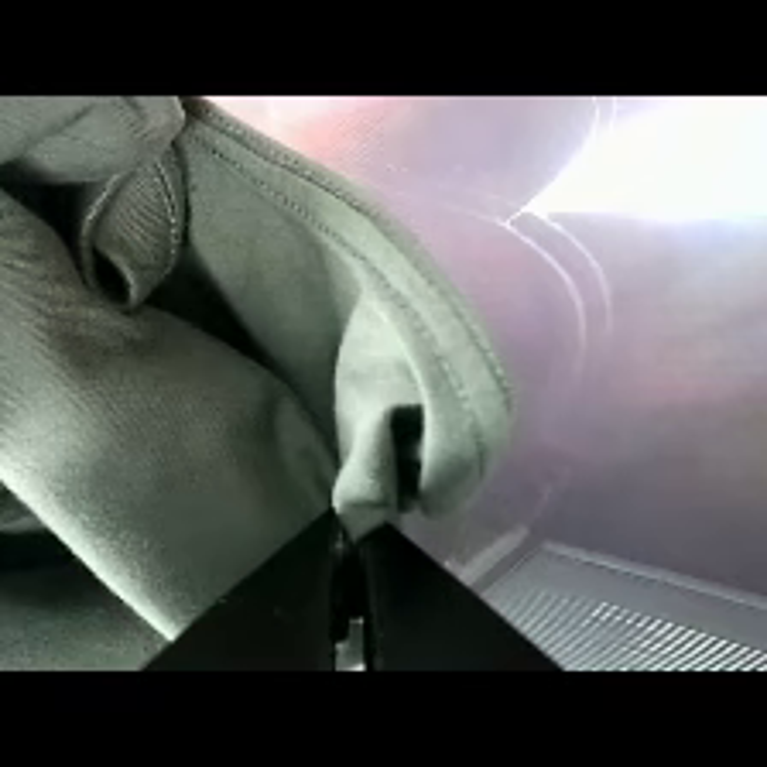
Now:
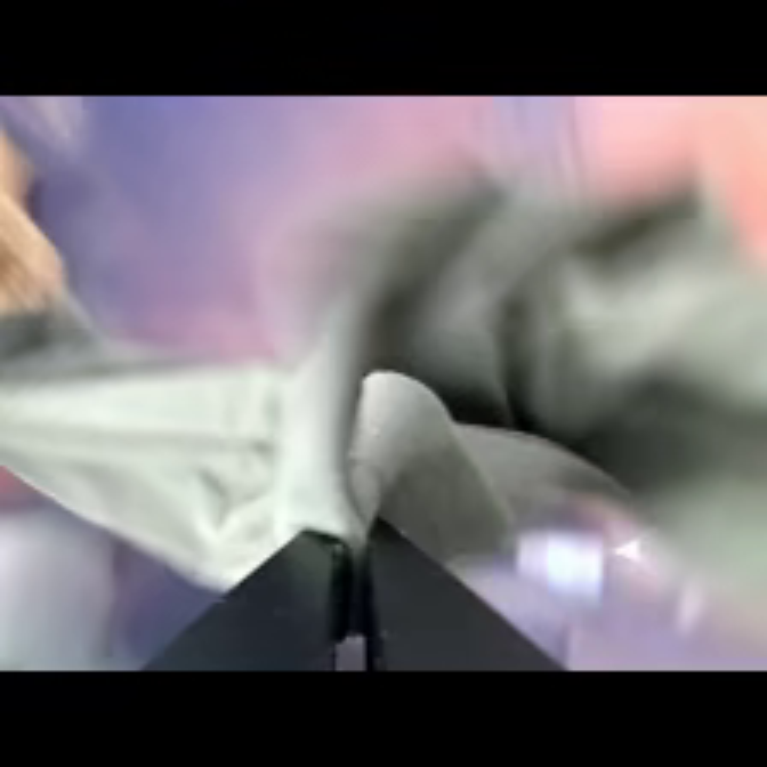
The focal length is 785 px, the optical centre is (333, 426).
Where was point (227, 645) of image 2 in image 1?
on the gripper
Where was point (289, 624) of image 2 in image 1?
on the gripper
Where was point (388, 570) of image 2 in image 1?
on the gripper
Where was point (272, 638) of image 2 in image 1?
on the gripper
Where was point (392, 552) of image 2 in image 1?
on the gripper
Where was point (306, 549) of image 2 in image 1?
on the gripper
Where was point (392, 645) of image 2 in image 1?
on the gripper
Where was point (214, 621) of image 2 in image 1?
on the gripper
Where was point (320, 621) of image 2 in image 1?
on the gripper
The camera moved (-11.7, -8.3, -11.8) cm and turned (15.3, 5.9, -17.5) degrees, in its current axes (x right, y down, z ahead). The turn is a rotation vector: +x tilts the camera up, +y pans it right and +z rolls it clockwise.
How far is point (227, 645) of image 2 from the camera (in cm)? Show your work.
Same point in image 1: it moves with the camera, so can't triangulate
Depth ≈ 10.5 cm
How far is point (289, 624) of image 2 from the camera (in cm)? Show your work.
Same point in image 1: it moves with the camera, so can't triangulate
Depth ≈ 11.0 cm
